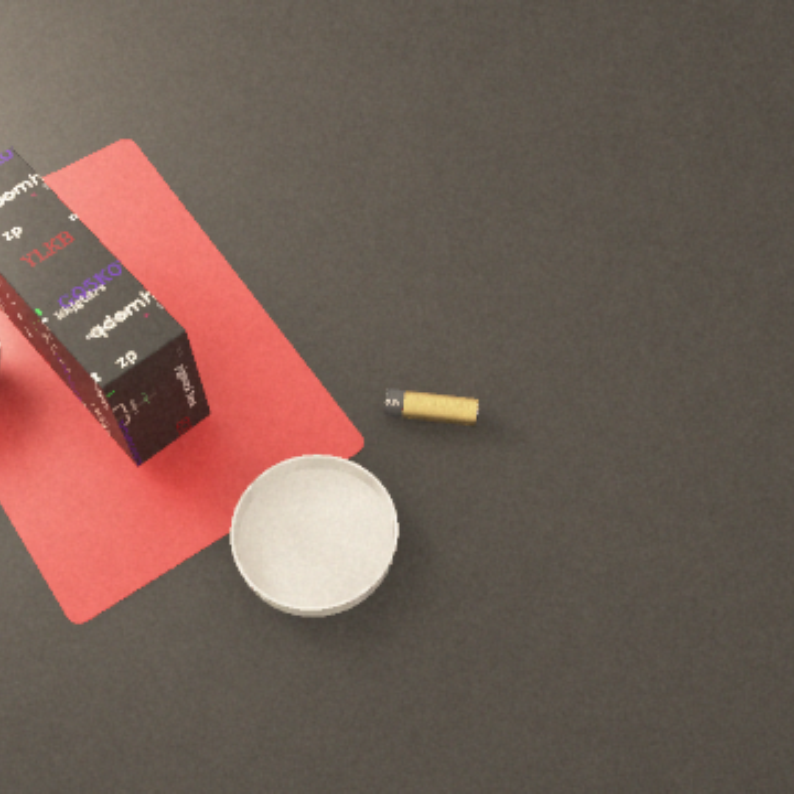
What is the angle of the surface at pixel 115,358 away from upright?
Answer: 90°
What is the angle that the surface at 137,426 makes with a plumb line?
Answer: 0°
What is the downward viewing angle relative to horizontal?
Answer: 61°
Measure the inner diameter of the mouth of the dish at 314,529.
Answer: 11 cm
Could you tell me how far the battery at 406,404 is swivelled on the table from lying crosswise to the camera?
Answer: 8°
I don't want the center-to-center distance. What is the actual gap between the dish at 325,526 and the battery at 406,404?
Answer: 5 cm
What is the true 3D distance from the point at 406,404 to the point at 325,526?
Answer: 11 cm
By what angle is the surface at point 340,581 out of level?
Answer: 0°
